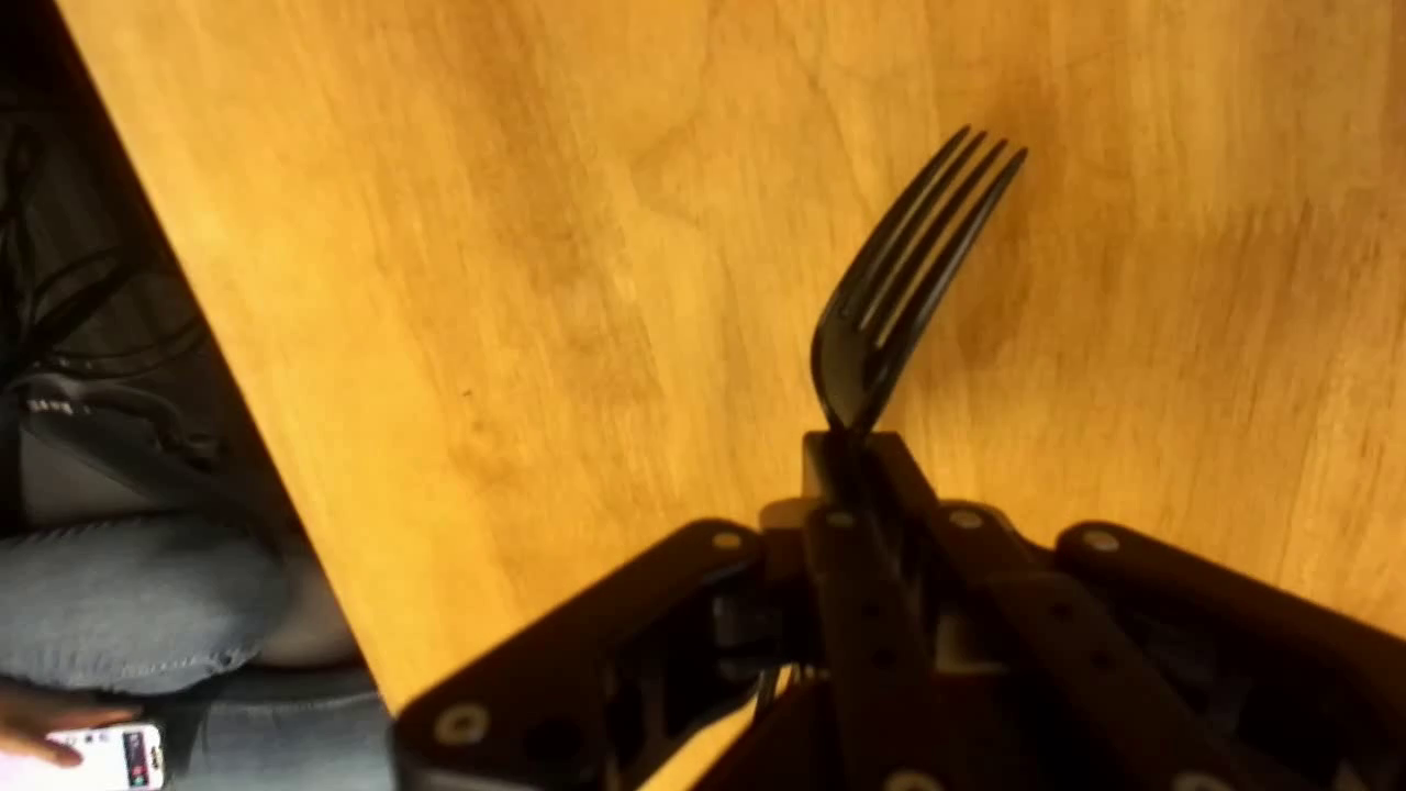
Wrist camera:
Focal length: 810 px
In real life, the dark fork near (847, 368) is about 6.6 centimeters long.
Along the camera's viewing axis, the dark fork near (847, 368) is 16.3 centimeters out.
